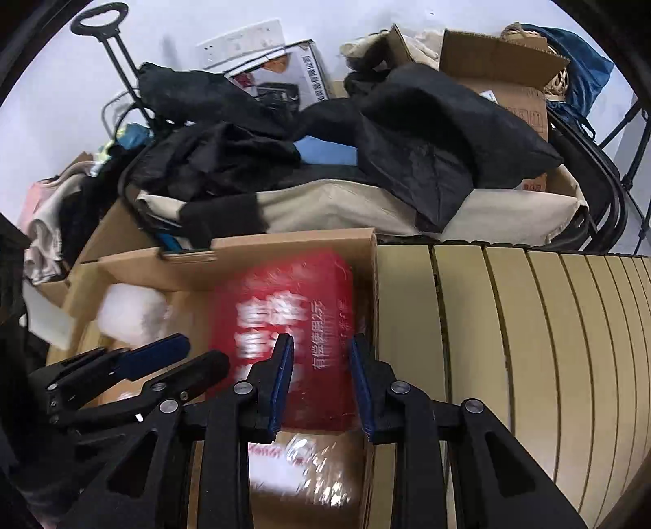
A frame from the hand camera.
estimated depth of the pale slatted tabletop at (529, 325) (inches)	6.5
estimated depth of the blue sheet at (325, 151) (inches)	16.6
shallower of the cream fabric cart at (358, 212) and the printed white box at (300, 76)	cream fabric cart
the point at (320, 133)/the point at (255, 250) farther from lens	point at (320, 133)
